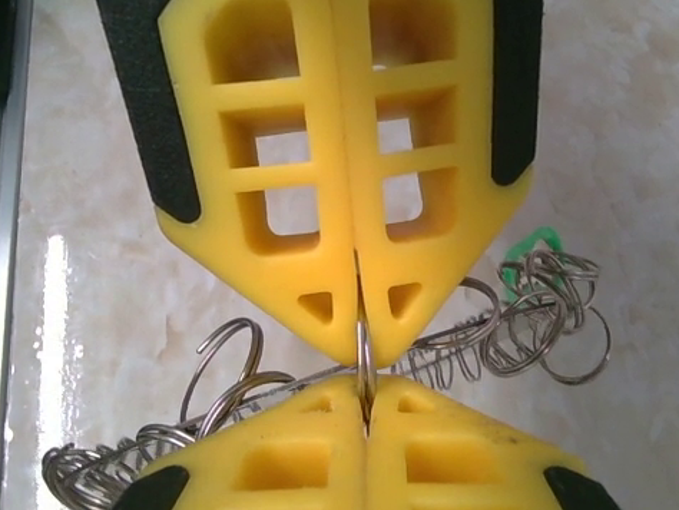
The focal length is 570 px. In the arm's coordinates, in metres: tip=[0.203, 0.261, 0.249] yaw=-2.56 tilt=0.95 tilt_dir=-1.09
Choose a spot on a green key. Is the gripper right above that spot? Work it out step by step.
Green key: pixel (533, 244)
Going straight down, the gripper lands at: (305, 470)
Gap right in the picture ≈ 0.147 m
Gap up in the picture ≈ 0.137 m
Picture right, in the arm's axes = (cos(yaw), sin(yaw)) = (cos(-2.56), sin(-2.56)) = (-0.836, -0.549)
Picture up, in the arm's axes = (-sin(yaw), cos(yaw)) = (0.549, -0.836)
Move = gap right · picture right + gap up · picture up = 0.147 · (-0.836, -0.549) + 0.137 · (0.549, -0.836) = (-0.048, -0.195) m
Goal = tip + move = (0.203, 0.261) + (-0.048, -0.195) = (0.155, 0.066) m
Distance to move = √((-0.048)² + (-0.195)²) = 0.201 m
Lined up (within 0.02 m)? 0.201 ≥ 0.02, so no
